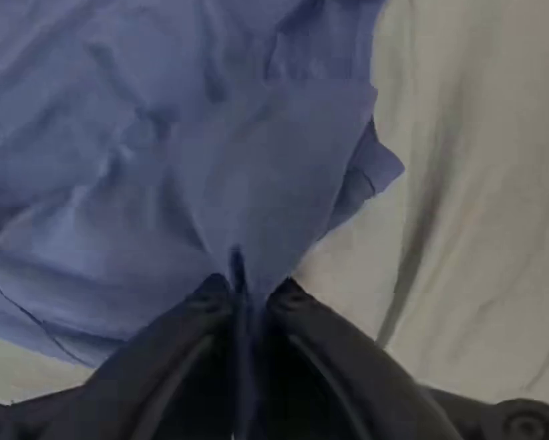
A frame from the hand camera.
Next: depth of the spot at pixel (22, 9) minus depth of the spot at pixel (422, 215). Report lengths in centimetres.
11 cm
Straight-line distance, the spot at pixel (424, 204) to the spot at pixel (419, 189) (centimetres)?
1 cm
If you stretched a string from the spot at pixel (22, 9) straight to the spot at pixel (450, 103), how long would it be (centimetres)?
46 cm
Say the depth of the spot at pixel (206, 116). Report lengths in centimetres.
24 cm
Checking: how far is the spot at pixel (374, 45) from my camera right now (centimetres)?
24 cm
What distance is the spot at pixel (424, 204) from the camera at (centimetres)?
22 cm
